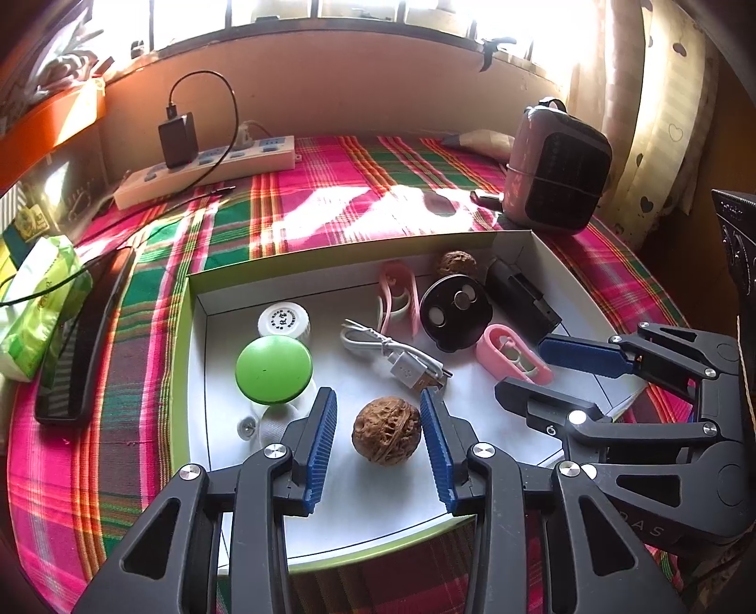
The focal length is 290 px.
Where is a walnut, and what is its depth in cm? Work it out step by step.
Location: (387, 427)
Opposite edges: (355, 419), (419, 441)
Size in pixels = √((419 - 355)² + (441 - 419)²) = 68 px
Actual size ≈ 2.7 cm
Depth = focal length · actual size / size in pixels = 290 · 2.7 / 68 = 11.5 cm
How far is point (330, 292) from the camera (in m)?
0.181
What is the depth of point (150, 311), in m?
0.160
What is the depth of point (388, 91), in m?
0.380
